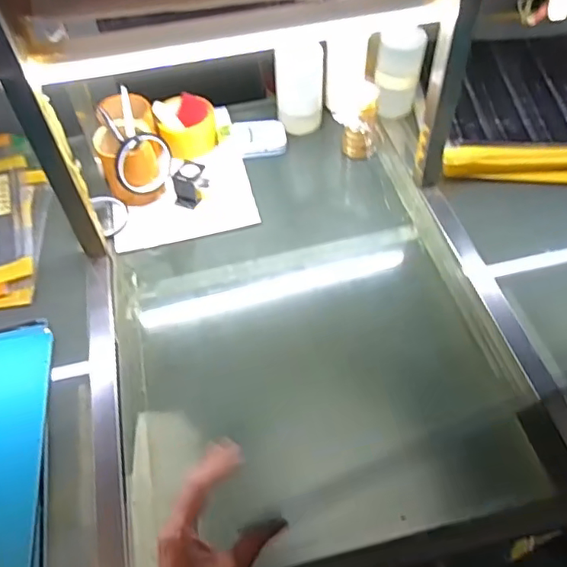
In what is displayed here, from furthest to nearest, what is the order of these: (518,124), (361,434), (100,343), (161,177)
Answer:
(518,124)
(161,177)
(100,343)
(361,434)

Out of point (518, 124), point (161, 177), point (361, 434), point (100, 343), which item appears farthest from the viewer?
point (518, 124)

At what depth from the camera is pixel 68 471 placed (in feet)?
1.94

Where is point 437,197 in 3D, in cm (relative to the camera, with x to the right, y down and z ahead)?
(24.1, -13.6, 84.2)

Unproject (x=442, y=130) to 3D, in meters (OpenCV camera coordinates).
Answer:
(0.228, -0.219, 0.770)

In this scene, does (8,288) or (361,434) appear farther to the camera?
(8,288)

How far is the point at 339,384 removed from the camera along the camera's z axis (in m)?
0.66

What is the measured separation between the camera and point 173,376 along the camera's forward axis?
0.66m

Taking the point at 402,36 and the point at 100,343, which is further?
the point at 402,36

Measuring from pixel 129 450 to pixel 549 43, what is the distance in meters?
1.10

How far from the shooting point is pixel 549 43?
109.1 centimetres

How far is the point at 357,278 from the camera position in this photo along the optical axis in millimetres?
740

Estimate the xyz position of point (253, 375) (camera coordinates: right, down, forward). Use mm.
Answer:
(-37, 112, 656)

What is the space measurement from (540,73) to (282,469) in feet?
2.91

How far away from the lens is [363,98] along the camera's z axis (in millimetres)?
955

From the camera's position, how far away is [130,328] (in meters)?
0.70

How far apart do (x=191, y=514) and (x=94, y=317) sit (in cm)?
37.0

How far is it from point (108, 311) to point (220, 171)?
30.0 cm

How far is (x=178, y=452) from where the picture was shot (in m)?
0.60

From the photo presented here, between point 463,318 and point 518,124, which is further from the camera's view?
point 518,124

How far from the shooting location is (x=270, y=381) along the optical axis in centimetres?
65.4

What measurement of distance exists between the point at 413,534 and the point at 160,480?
27.3 cm

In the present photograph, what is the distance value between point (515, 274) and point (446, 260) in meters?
0.09
